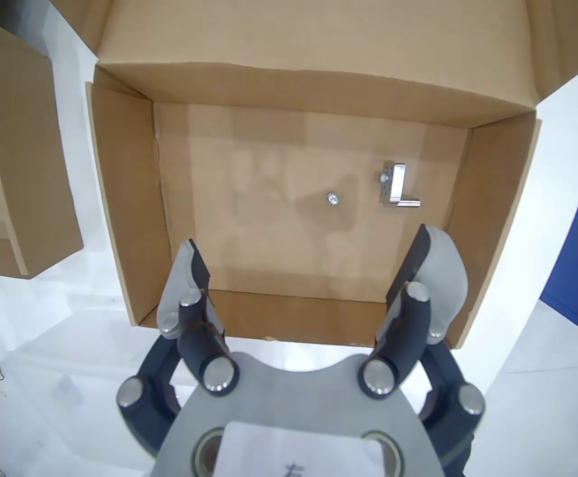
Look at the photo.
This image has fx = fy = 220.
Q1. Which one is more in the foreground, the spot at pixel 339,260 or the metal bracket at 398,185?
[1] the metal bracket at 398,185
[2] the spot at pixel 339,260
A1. 1

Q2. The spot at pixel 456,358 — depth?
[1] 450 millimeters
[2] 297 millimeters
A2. 2

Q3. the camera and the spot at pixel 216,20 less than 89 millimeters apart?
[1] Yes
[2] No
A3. 2

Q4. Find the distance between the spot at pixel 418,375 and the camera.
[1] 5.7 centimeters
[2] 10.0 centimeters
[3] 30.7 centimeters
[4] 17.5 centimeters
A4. 3

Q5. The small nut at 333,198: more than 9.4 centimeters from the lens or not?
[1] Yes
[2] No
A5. 1

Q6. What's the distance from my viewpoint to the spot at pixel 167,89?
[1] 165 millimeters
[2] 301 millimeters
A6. 1

